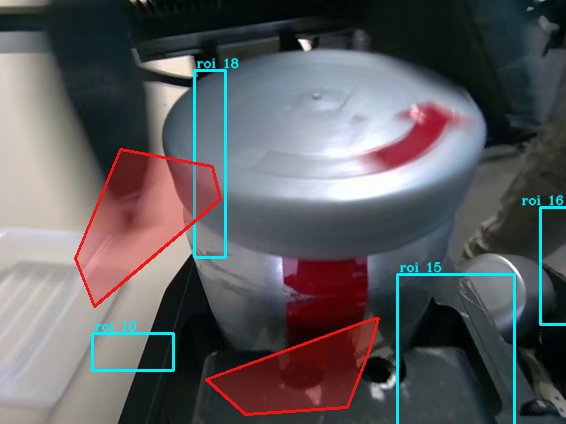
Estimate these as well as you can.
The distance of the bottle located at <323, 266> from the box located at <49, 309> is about 24cm.
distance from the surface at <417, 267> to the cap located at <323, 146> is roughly 3cm
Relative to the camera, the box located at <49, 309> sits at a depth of 23cm.
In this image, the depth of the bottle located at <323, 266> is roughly 6cm.
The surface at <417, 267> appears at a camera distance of 6cm.
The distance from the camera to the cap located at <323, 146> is 6cm.
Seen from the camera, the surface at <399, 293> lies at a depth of 7cm.
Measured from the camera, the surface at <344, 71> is 7cm away.
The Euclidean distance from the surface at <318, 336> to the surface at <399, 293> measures 2cm.
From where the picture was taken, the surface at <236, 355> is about 6cm away.
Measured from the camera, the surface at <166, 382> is 7cm away.
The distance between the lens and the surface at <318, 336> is 7cm.
